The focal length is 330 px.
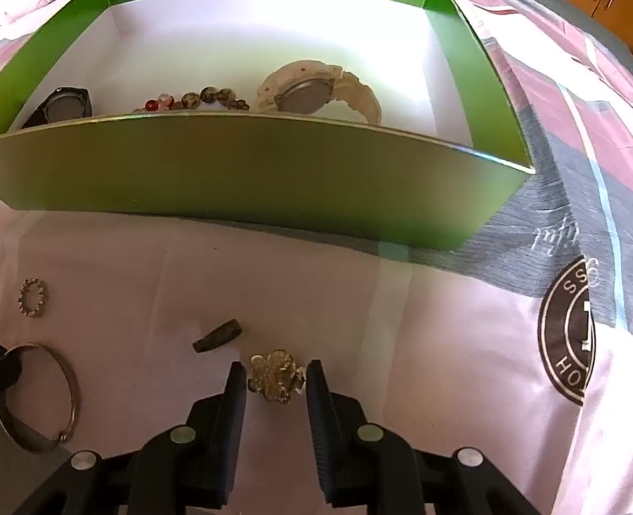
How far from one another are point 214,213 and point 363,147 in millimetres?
81

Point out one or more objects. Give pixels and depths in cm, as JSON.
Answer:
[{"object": "gold brooch", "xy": [275, 376], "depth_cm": 11.6}, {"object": "green box", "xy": [240, 179], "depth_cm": 12.2}]

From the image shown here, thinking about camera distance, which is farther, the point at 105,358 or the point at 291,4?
the point at 291,4

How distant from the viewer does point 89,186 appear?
12.8cm

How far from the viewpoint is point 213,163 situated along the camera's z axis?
0.373 feet

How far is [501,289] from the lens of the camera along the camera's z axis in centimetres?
15.6

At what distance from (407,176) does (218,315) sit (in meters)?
0.10

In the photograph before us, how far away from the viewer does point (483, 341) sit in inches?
5.71

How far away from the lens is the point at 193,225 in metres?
0.15

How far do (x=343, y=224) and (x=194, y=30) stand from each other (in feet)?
0.75

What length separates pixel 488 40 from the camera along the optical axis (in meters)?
0.26

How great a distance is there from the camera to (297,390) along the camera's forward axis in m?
0.13

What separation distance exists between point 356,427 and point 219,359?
0.07 meters

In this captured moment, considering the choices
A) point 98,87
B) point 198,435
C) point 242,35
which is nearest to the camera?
point 198,435

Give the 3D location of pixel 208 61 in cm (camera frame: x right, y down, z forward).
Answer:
(-7.4, -14.7, 20.5)

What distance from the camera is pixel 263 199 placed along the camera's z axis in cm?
13.5

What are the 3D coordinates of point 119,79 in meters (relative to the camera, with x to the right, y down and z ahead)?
(-0.145, -0.144, 0.197)

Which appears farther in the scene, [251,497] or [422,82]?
[422,82]
